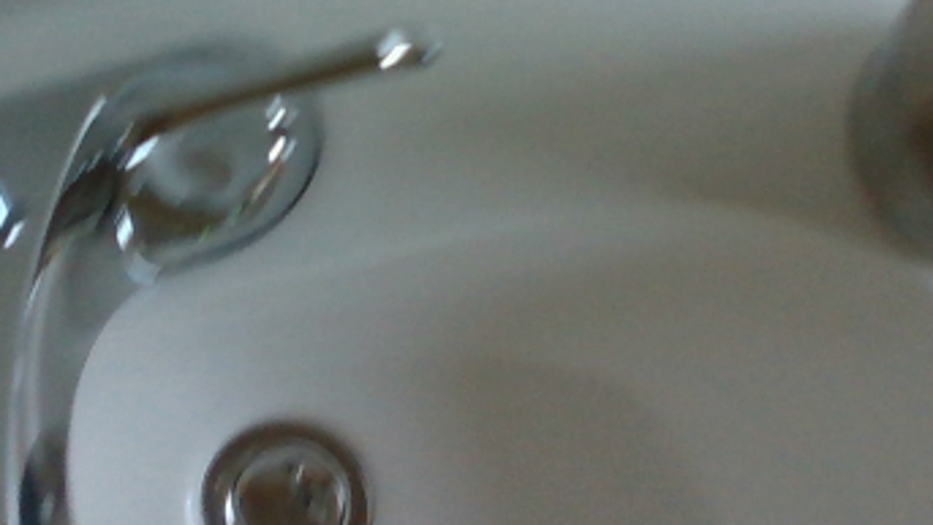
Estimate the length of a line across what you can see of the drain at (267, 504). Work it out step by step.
Real size ~ 4.1 cm
Edges: (202, 504), (368, 504)
Size in the image = 368 - 202 = 166 px
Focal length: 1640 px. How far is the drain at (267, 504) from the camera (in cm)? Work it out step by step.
Distance from the camera = focal length * real size / size in the image = 1640 * 4.1 / 166 = 40.5 cm
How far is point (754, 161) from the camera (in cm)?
38.2
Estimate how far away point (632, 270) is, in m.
0.386
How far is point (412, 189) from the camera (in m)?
0.391
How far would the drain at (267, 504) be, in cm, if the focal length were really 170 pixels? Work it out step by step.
Distance from the camera = focal length * real size / size in the image = 170 * 4.1 / 166 = 4.2 cm
